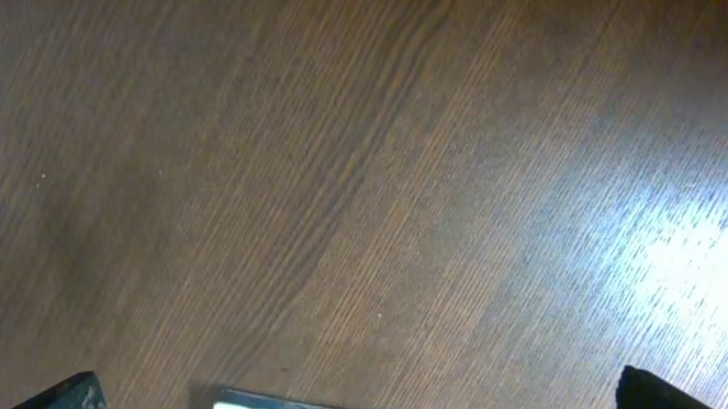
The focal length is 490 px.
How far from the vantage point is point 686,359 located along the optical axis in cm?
29.1

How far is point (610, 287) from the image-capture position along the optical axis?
0.290m

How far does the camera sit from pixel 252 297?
0.290 metres

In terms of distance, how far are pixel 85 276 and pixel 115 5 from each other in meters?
0.163

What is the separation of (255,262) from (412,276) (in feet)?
0.307

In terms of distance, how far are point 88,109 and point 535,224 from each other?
27.2 centimetres

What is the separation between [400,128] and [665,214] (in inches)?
6.32

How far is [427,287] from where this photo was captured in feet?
0.951

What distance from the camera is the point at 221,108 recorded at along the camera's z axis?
287 mm

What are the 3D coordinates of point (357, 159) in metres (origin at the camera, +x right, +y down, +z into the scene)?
(-0.004, -0.026, 0.288)

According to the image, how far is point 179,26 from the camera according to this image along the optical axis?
286mm

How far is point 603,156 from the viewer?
0.288 meters

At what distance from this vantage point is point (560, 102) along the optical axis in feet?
0.942

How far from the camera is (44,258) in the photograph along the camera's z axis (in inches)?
11.39

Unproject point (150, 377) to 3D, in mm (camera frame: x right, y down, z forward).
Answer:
(-131, 106, 291)

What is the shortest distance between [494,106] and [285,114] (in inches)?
4.75

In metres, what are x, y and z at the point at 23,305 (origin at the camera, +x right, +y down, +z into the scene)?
(-0.210, 0.062, 0.290)

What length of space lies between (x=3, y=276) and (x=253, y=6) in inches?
8.82
